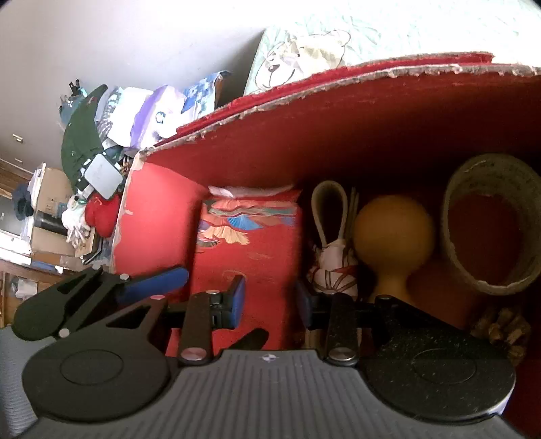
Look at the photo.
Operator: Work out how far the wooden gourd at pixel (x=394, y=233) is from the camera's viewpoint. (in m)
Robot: about 0.137 m
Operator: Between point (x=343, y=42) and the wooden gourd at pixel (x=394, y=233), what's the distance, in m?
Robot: about 0.289 m
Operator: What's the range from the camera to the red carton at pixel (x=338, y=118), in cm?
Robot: about 11.7 cm
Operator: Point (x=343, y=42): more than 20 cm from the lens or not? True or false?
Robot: true
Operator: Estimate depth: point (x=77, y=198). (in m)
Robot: about 0.716 m
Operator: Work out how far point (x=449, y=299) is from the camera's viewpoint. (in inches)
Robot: about 5.4 in
